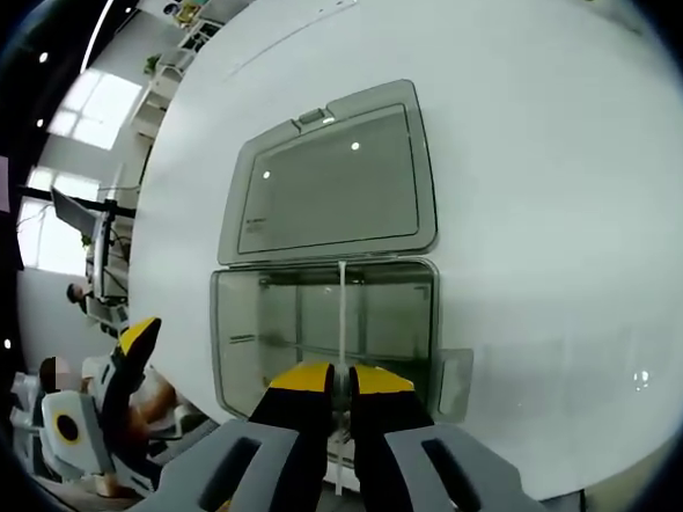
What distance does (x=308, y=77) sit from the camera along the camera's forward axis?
0.720 ft

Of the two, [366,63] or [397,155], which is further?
[366,63]

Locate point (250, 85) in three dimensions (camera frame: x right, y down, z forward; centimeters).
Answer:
(-13.7, -25.7, 28.5)

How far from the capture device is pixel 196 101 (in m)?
0.416

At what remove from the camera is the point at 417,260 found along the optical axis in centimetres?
10.0

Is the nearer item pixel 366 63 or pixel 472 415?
pixel 472 415

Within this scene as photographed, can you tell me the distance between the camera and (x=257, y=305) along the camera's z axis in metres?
0.207

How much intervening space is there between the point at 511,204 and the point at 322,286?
0.139 metres

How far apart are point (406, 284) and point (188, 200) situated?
341mm

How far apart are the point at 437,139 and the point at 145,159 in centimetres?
501.4

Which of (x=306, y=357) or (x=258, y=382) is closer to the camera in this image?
(x=306, y=357)

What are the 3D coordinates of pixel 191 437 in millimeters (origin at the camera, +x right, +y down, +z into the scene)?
(-199, 240, 210)

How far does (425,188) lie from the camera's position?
0.113 meters

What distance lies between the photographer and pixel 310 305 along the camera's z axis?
0.586 ft

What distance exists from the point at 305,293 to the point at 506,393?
158mm

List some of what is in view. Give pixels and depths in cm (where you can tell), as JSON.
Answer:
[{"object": "open box", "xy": [262, 319], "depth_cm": 20.3}, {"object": "white table", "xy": [527, 205], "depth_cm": 11.3}, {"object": "clear divider", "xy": [342, 319]}]

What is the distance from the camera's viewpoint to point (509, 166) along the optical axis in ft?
0.391

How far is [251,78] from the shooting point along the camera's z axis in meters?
0.288
